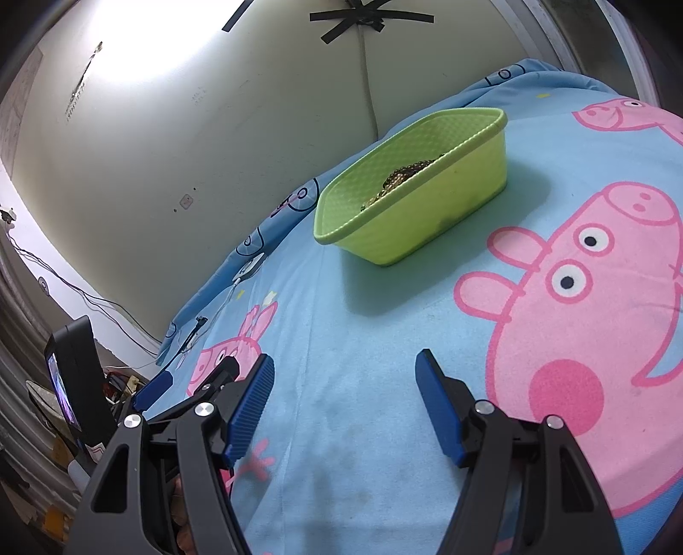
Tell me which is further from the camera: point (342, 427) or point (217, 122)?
point (217, 122)

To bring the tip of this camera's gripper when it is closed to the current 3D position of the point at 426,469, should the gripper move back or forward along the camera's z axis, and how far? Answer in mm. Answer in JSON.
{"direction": "back", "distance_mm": 42}

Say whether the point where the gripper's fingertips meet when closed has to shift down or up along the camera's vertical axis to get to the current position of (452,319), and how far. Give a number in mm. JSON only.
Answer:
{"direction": "up", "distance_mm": 22}

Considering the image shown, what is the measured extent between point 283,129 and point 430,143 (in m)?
0.262

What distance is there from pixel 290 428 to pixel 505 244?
0.176 m

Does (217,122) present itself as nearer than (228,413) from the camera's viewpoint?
No

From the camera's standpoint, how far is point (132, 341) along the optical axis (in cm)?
66.7

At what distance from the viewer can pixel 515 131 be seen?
18.4 cm

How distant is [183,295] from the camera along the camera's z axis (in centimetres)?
61.5

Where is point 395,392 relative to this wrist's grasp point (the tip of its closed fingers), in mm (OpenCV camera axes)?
(25, 14, -5)

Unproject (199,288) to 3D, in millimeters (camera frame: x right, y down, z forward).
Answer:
(-368, -10, 600)

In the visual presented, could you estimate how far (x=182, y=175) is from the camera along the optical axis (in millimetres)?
418

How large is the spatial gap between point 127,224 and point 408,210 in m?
0.670

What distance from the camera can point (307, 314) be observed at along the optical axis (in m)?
0.235

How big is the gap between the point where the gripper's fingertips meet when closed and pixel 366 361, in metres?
0.025

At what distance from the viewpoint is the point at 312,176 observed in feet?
1.435

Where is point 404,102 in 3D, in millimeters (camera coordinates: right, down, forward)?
(100, -315, 345)

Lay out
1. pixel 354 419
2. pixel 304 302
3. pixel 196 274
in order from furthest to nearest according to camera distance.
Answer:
pixel 196 274 > pixel 304 302 > pixel 354 419

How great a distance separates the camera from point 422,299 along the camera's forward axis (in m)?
0.152

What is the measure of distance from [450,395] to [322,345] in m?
0.121

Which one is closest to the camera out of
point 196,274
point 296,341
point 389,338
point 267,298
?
point 389,338

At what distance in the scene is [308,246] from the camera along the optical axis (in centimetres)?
35.4

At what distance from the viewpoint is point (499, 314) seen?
110 millimetres

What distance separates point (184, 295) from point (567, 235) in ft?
2.464

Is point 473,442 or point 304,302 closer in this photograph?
point 473,442

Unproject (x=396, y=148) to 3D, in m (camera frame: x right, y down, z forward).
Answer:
(0.060, -0.166, 0.267)

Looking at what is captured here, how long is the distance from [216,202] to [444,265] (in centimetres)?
47.1
